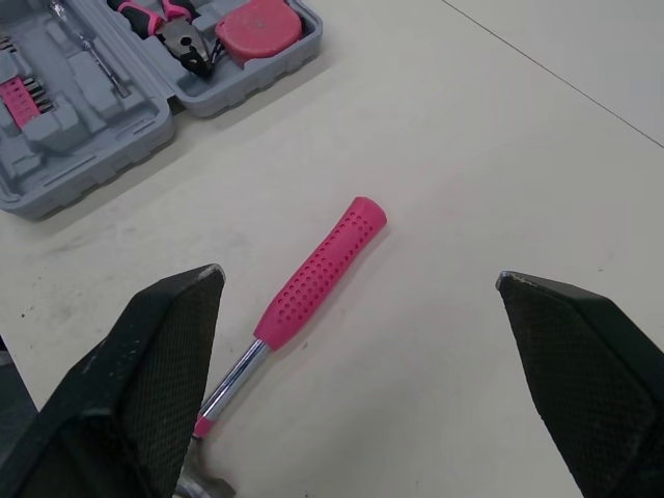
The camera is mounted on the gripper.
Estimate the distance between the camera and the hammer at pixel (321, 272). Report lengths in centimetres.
The camera is 22.5 centimetres from the hammer at pixel (321, 272).
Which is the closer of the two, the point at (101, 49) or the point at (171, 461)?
It's the point at (171, 461).
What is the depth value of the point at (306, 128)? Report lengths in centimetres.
27.9 centimetres.
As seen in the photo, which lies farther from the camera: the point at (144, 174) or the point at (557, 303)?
It's the point at (144, 174).
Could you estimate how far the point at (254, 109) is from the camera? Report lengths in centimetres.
About 28.6 centimetres from the camera.
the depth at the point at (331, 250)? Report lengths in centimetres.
Maybe 23.1 centimetres.
